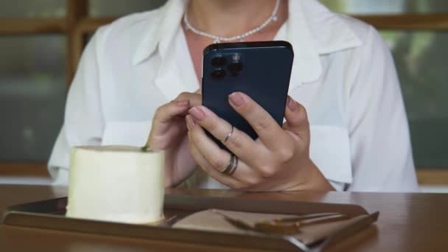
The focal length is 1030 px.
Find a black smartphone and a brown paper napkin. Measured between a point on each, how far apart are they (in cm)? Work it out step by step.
Black smartphone: pixel (247, 79), depth ≈ 97.4 cm
Brown paper napkin: pixel (253, 218), depth ≈ 82.2 cm
Gap across the image ≈ 11.8 cm
Depth gap = 97.4 − 82.2 = 15.2 cm
Total distance = √(gap across the image² + depth gap²) = √(11.8² + 15.2²) = 19.2 cm
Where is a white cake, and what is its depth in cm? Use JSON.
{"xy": [116, 184], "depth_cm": 82.6}
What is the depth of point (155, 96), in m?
1.433
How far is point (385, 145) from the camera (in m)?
1.375
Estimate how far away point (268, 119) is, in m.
0.997
